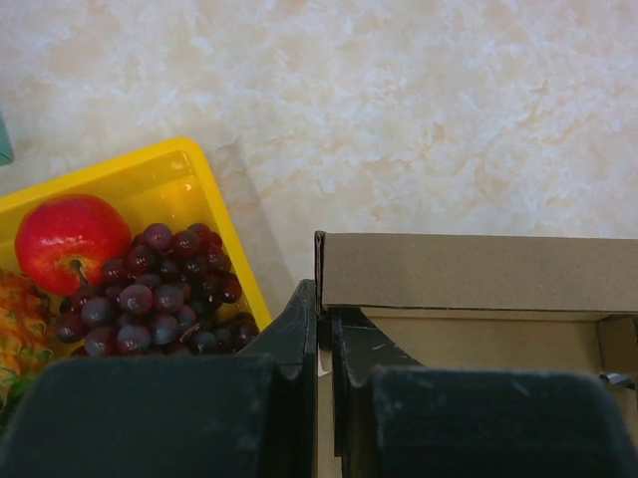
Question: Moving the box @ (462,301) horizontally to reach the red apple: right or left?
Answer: left

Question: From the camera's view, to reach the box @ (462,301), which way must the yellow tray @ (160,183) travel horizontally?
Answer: right

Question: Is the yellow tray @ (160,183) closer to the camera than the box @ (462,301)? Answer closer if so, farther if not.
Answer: farther

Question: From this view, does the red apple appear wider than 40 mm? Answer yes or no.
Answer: yes

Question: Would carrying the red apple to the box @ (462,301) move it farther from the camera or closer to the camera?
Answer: closer

